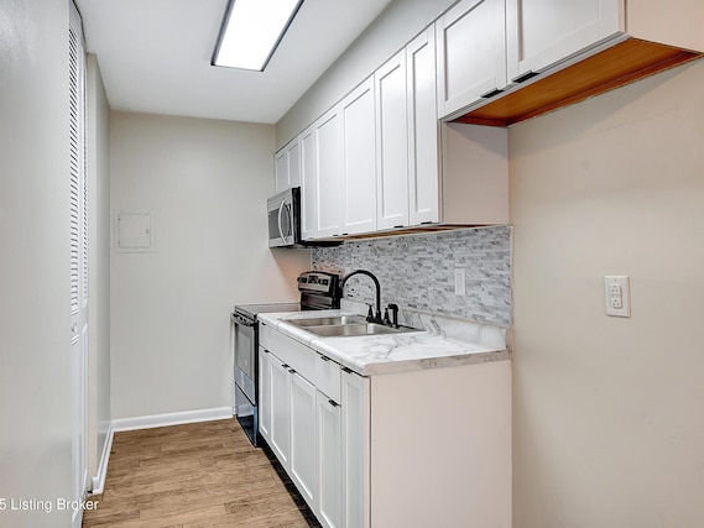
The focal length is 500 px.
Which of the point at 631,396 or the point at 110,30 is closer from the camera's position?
the point at 631,396

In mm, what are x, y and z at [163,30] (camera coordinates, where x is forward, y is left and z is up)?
(2524, 945, 1176)

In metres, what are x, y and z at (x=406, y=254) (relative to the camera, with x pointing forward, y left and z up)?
(2.77, -0.30, 0.06)

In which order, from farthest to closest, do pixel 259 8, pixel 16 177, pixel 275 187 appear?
pixel 275 187, pixel 259 8, pixel 16 177

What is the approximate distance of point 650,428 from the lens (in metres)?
1.43

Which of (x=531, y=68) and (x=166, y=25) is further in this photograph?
(x=166, y=25)

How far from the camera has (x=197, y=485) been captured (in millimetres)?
2866

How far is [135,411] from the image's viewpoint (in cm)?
387

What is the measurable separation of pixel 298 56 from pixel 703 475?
262 cm

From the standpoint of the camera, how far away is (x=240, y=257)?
4175 millimetres

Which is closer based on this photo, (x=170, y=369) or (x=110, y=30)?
(x=110, y=30)

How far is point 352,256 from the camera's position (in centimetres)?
352

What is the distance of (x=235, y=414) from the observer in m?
4.10

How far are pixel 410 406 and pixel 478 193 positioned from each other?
85 centimetres

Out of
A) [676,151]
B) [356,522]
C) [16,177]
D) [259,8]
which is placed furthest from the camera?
[259,8]

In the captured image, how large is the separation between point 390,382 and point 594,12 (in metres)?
1.29

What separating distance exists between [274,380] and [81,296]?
1.19 metres

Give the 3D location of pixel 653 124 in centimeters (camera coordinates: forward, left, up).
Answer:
(140, -85, 39)

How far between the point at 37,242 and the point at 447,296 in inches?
66.8

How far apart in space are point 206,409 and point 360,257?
187 centimetres

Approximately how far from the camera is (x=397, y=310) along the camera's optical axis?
274 centimetres

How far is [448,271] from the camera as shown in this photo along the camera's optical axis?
237cm

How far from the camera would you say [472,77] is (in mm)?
1668
